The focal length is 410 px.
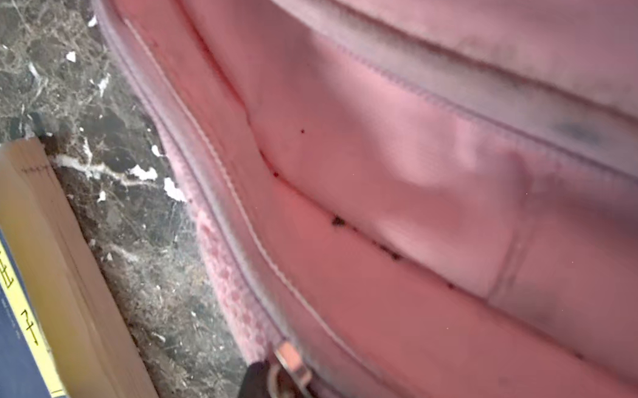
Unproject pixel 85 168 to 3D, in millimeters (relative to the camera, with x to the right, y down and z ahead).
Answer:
(-109, -14, 179)

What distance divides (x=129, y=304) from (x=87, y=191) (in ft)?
0.174

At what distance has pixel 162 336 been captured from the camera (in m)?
0.183

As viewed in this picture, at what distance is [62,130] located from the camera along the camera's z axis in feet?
0.590

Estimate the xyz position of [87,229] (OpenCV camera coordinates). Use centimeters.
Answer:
(-11.1, 1.3, 18.8)

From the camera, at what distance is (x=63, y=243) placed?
0.590 ft

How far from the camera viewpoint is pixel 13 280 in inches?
7.01

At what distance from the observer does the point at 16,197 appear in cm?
17.2

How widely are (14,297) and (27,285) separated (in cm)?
2.1

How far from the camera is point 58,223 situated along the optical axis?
7.13 inches

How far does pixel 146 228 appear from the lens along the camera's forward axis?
0.566 feet

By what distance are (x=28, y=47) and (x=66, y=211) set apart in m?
0.076

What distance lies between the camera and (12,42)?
18.1cm

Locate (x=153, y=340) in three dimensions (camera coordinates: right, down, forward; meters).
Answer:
(-0.075, 0.059, 0.186)

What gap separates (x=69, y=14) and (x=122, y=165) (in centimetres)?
6.7

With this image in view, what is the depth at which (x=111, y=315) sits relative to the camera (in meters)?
0.188
